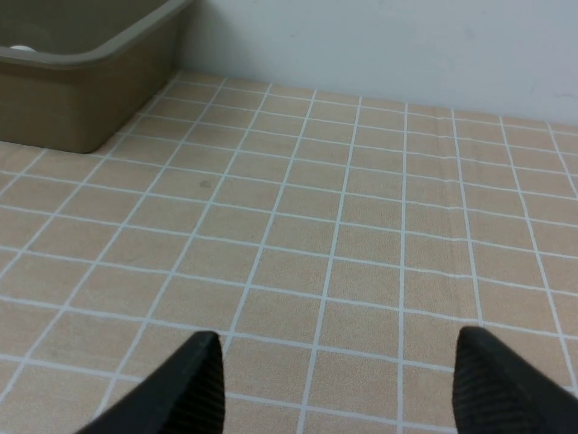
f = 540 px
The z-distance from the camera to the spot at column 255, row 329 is 303 millimeters.
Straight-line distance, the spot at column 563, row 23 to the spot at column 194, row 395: 522 millimeters.
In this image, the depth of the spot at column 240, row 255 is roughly 354 millimeters.
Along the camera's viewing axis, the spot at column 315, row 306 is 320 millimeters out.
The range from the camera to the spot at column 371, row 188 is 427 millimeters.
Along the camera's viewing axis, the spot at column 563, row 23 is 491 millimeters out.
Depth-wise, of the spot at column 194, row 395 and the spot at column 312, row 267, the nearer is the spot at column 194, row 395.
